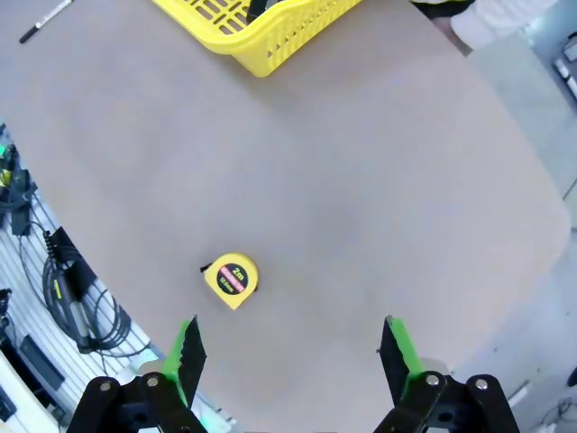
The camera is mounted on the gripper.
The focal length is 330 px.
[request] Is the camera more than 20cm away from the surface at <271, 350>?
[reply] yes
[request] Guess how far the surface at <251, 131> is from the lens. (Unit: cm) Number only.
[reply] 39.2
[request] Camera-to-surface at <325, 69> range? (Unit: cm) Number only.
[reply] 37.8
